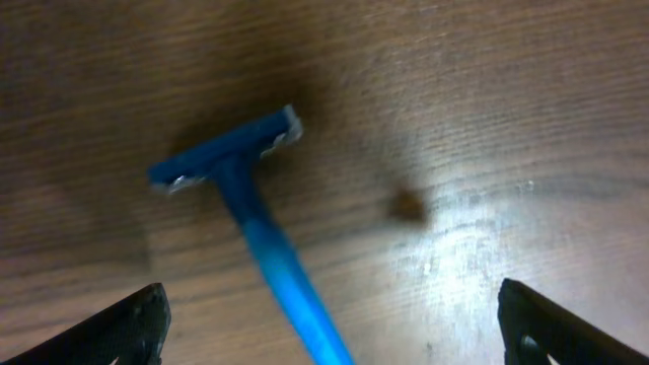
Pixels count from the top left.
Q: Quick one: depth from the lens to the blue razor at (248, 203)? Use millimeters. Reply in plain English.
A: The camera sees the blue razor at (248, 203) at a depth of 100 mm.
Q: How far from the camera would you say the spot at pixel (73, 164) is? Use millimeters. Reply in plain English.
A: In camera coordinates, the spot at pixel (73, 164) has a depth of 95 mm.
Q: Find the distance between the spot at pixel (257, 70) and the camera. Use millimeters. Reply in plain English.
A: From the lens, the spot at pixel (257, 70) is about 93 mm away.
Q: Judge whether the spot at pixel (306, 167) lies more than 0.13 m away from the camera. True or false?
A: false
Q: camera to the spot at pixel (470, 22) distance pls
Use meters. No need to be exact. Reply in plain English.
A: The range from the camera to the spot at pixel (470, 22) is 0.10 m.
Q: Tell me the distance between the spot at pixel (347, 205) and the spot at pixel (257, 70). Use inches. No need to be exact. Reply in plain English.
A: The segment joining the spot at pixel (347, 205) and the spot at pixel (257, 70) has a length of 2 in.
